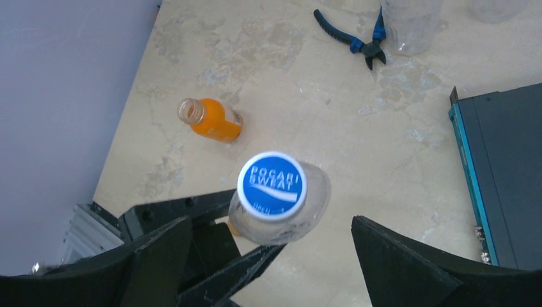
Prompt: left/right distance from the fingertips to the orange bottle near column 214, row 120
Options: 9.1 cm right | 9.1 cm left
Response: 9.1 cm left

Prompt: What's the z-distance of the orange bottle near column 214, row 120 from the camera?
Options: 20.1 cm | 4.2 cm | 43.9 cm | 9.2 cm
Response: 43.9 cm

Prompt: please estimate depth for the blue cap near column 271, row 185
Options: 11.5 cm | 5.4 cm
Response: 11.5 cm

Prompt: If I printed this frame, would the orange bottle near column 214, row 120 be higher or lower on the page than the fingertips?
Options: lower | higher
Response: higher

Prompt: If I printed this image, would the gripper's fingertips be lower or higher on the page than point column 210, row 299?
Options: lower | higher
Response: higher

